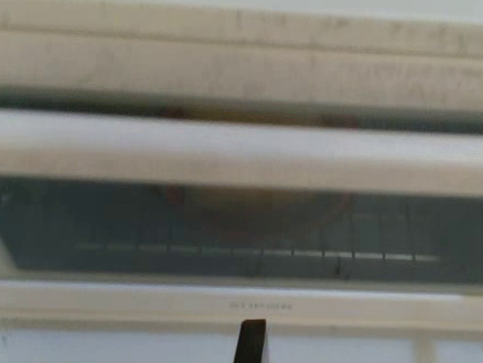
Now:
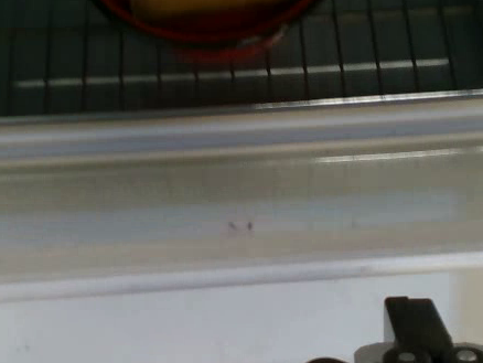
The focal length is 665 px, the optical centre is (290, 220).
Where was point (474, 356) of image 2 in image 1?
on the gripper
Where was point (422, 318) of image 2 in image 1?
on the gripper
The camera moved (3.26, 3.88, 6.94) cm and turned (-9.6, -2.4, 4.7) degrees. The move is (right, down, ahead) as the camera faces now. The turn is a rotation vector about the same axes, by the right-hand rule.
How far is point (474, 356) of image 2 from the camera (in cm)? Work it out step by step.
Same point in image 1: it moves with the camera, so can't triangulate
Estimated depth ≈ 13.6 cm
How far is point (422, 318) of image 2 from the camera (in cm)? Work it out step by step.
Same point in image 1: it moves with the camera, so can't triangulate
Estimated depth ≈ 16.0 cm
